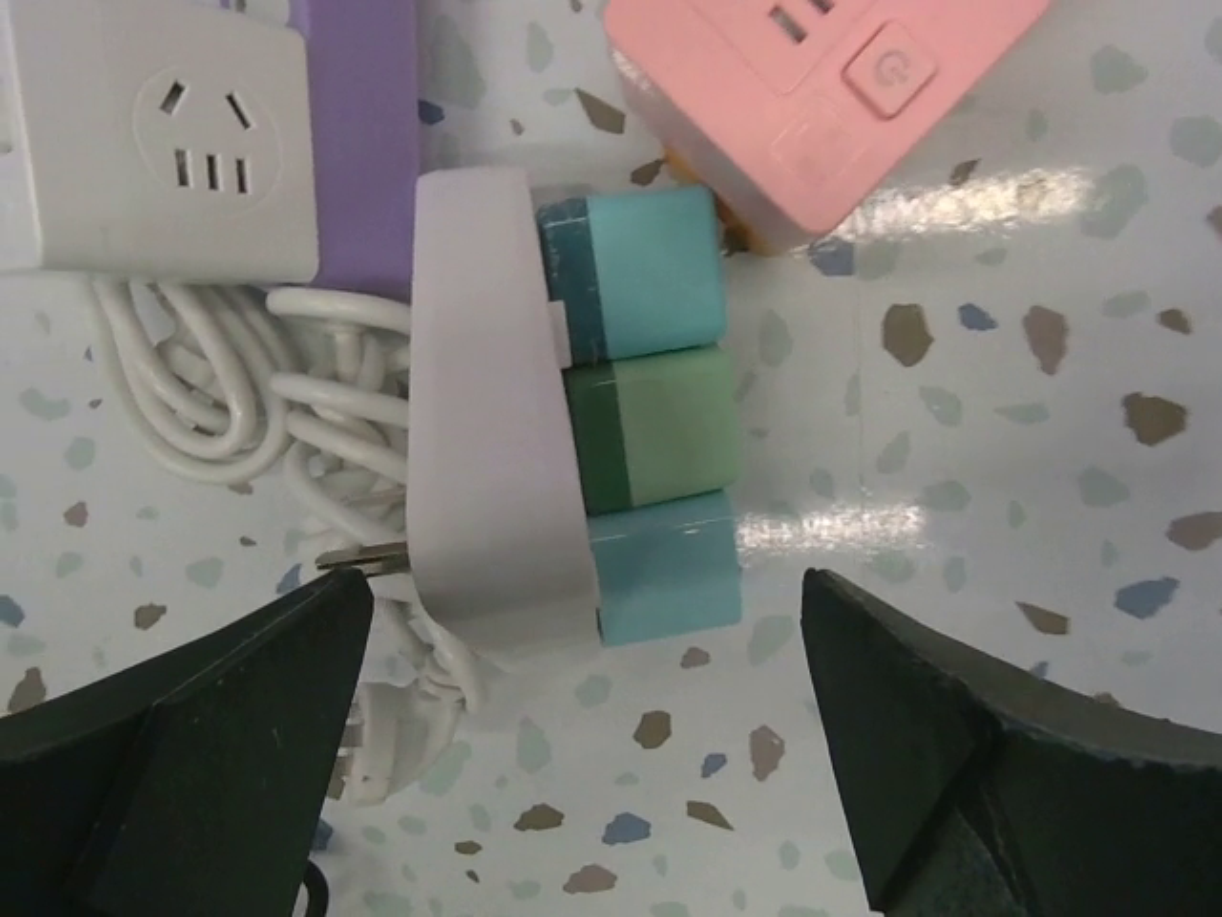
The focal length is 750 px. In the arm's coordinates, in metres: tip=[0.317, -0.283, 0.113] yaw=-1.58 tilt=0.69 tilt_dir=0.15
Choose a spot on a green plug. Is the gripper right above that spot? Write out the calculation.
Green plug: pixel (659, 425)
Going straight down, the gripper lands at: (582, 587)
Offset right in the picture ≈ 0.011 m
Offset up in the picture ≈ 0.026 m
Picture right, in the arm's axes = (cos(yaw), sin(yaw)) = (cos(-1.58), sin(-1.58)) = (-0.009, -1.000)
Picture up, in the arm's axes = (-sin(yaw), cos(yaw)) = (1.000, -0.009)
Move = offset right × picture right + offset up × picture up = 0.011 × (-0.009, -1.000) + 0.026 × (1.000, -0.009) = (0.026, -0.011) m
Target = tip + move = (0.317, -0.283) + (0.026, -0.011) = (0.343, -0.294) m
Distance to move = √(0.026² + (-0.011)²) = 0.028 m
Lined up (within 0.02 m)? 0.028 ≥ 0.02, so no
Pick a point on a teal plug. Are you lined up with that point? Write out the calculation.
Teal plug: pixel (640, 268)
Going straight down, the gripper lands at: (582, 587)
Offset right in the picture ≈ 0.006 m
Offset up in the picture ≈ 0.066 m
Picture right, in the arm's axes = (cos(yaw), sin(yaw)) = (cos(-1.58), sin(-1.58)) = (-0.009, -1.000)
Picture up, in the arm's axes = (-sin(yaw), cos(yaw)) = (1.000, -0.009)
Move = offset right × picture right + offset up × picture up = 0.006 × (-0.009, -1.000) + 0.066 × (1.000, -0.009) = (0.066, -0.007) m
Target = tip + move = (0.317, -0.283) + (0.066, -0.007) = (0.383, -0.290) m
Distance to move = √(0.066² + (-0.007)²) = 0.066 m
Lined up (within 0.02 m)? 0.066 ≥ 0.02, so no
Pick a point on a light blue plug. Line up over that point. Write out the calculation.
Light blue plug: pixel (669, 574)
Going straight down, the gripper lands at: (582, 587)
Offset right in the picture ≈ 0.014 m
Offset up in the picture ≈ -0.016 m
Picture right, in the arm's axes = (cos(yaw), sin(yaw)) = (cos(-1.58), sin(-1.58)) = (-0.009, -1.000)
Picture up, in the arm's axes = (-sin(yaw), cos(yaw)) = (1.000, -0.009)
Move = offset right × picture right + offset up × picture up = 0.014 × (-0.009, -1.000) + (-0.016) × (1.000, -0.009) = (-0.016, -0.014) m
Target = tip + move = (0.317, -0.283) + (-0.016, -0.014) = (0.301, -0.297) m
Distance to move = √((-0.016)² + (-0.014)²) = 0.021 m
Lined up before moving (within 0.02 m)? 0.021 ≥ 0.02, so no
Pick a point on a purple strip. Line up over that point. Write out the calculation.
Purple strip: pixel (354, 115)
Going straight down, the gripper lands at: (582, 587)
Offset right in the picture ≈ -0.066 m
Offset up in the picture ≈ 0.104 m
Picture right, in the arm's axes = (cos(yaw), sin(yaw)) = (cos(-1.58), sin(-1.58)) = (-0.009, -1.000)
Picture up, in the arm's axes = (-sin(yaw), cos(yaw)) = (1.000, -0.009)
Move = offset right × picture right + offset up × picture up = -0.066 × (-0.009, -1.000) + 0.104 × (1.000, -0.009) = (0.105, 0.065) m
Target = tip + move = (0.317, -0.283) + (0.105, 0.065) = (0.422, -0.218) m
Distance to move = √(0.105² + 0.065²) = 0.123 m
Lined up before moving (within 0.02 m)? 0.123 ≥ 0.02, so no
